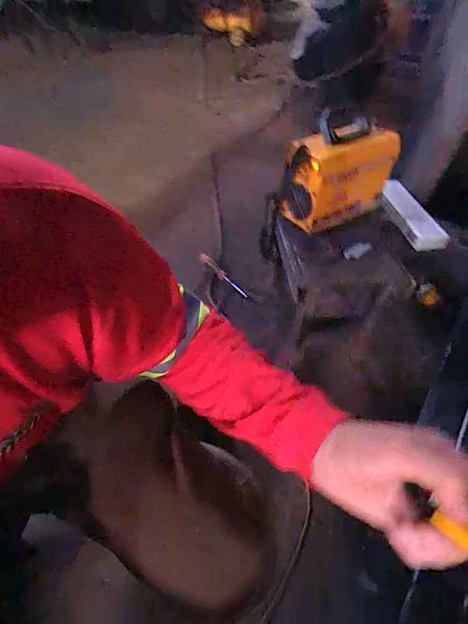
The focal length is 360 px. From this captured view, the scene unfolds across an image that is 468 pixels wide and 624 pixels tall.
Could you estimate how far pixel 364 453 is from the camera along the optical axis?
247mm

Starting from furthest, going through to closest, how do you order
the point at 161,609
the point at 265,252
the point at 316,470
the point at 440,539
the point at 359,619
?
the point at 265,252
the point at 161,609
the point at 359,619
the point at 316,470
the point at 440,539

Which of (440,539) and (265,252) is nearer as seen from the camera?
(440,539)

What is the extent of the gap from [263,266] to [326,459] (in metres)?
0.90

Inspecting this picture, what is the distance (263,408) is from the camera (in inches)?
12.10

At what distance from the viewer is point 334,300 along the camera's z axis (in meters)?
0.96

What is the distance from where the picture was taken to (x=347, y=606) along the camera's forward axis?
1.822 feet

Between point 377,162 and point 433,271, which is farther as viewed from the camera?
point 433,271

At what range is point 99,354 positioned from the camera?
0.25 metres

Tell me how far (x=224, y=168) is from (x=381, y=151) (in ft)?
1.34

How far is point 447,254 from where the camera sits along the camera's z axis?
39.71 inches

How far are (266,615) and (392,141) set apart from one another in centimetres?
94.7

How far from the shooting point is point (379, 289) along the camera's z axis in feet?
2.82

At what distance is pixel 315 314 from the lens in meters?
1.02

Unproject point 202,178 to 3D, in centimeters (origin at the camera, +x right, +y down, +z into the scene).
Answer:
(-9.5, -39.9, 108.8)

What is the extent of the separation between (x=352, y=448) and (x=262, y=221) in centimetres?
84.2

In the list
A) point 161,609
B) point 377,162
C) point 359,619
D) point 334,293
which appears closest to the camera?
point 359,619

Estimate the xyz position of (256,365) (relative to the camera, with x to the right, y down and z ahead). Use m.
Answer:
(0.020, 0.050, 0.335)

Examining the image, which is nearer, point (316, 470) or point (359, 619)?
point (316, 470)

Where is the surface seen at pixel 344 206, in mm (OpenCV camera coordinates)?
(256, -245, 845)

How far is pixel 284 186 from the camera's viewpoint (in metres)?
0.86

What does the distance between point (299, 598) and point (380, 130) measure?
922mm

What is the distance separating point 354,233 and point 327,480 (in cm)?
90.9
